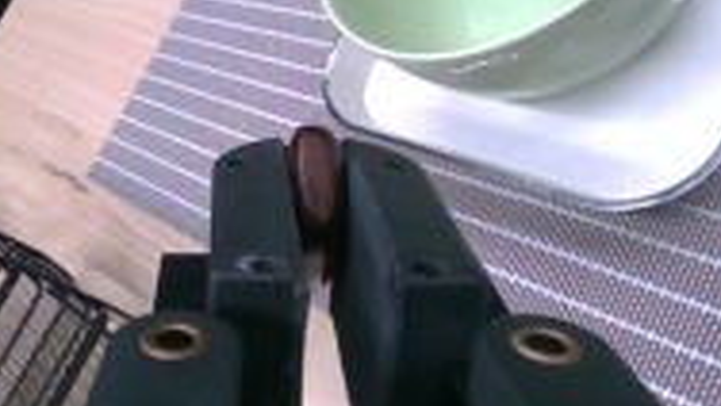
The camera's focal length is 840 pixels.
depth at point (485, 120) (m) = 0.301
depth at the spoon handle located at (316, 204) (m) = 0.103
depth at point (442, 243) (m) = 0.083
